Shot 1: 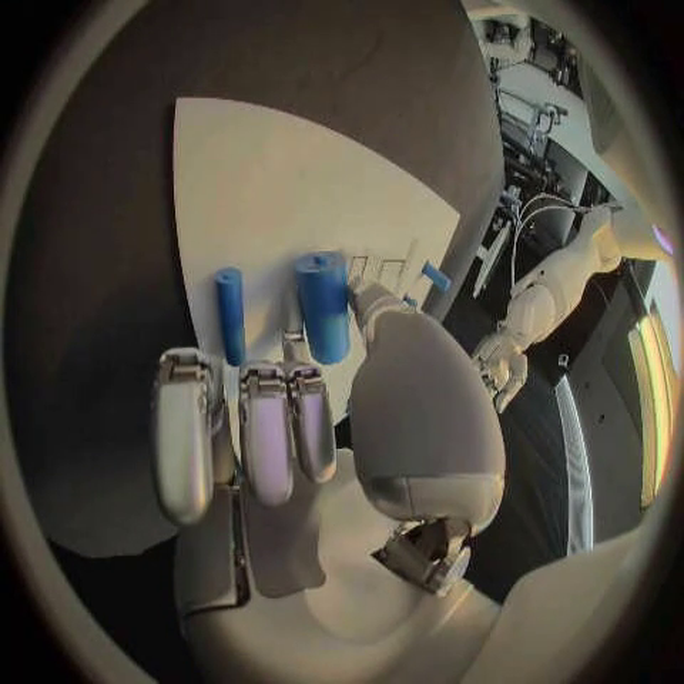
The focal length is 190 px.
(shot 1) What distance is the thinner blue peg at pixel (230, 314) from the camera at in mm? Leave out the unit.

91

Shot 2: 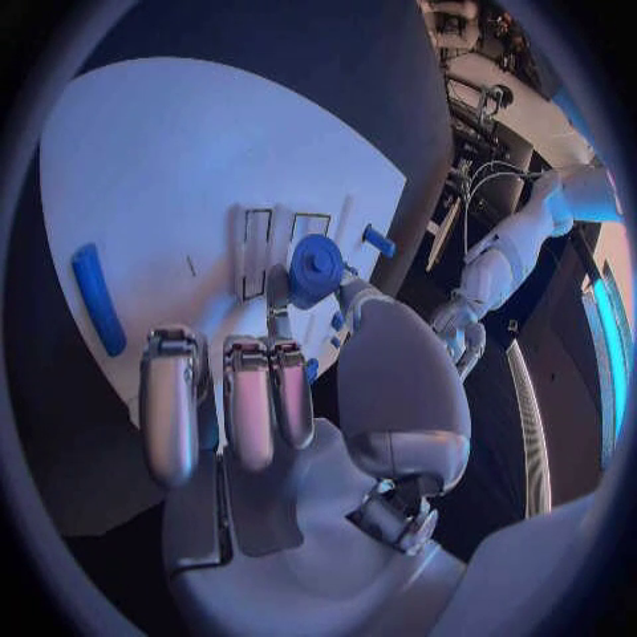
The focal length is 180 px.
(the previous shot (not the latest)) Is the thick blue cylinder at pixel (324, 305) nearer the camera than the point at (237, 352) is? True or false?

False.

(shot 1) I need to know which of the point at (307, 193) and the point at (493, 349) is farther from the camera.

point at (493, 349)

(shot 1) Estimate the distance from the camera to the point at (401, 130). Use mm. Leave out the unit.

116

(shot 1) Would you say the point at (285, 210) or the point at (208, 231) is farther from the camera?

point at (285, 210)

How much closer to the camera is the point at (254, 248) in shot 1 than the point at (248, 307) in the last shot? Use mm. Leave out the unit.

50

